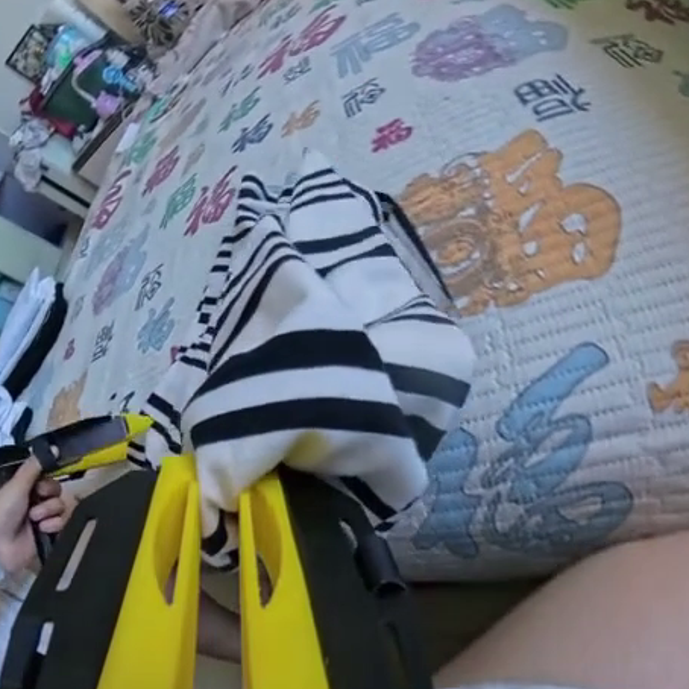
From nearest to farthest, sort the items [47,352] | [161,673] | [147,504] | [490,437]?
[161,673]
[147,504]
[490,437]
[47,352]

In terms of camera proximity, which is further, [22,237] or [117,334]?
[22,237]

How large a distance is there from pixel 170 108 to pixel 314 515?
137.1 cm

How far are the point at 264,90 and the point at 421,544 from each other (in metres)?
0.740

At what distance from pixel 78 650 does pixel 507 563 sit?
0.943ft

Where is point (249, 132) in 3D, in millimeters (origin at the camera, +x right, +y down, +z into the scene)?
(-126, -334, 639)

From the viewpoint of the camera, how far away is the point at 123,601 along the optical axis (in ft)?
0.194

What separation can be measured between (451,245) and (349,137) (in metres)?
0.222

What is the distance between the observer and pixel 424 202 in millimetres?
362

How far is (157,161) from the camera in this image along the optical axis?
92.1cm

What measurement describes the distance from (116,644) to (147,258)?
685mm

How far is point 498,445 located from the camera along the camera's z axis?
246 millimetres

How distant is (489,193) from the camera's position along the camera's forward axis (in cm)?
33.1

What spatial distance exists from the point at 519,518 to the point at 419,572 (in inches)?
3.69

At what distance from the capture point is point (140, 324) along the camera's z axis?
55.3cm

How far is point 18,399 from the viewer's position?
81.3 centimetres

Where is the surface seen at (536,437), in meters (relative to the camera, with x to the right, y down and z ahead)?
(0.111, 0.046, 0.236)

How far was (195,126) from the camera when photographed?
859 millimetres

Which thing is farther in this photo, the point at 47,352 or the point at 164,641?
the point at 47,352

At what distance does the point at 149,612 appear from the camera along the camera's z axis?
0.058m

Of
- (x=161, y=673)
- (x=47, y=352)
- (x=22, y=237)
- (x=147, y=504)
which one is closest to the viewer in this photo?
(x=161, y=673)

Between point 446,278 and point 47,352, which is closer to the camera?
point 446,278

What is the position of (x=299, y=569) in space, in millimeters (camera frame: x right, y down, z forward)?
(-7, 43, 75)
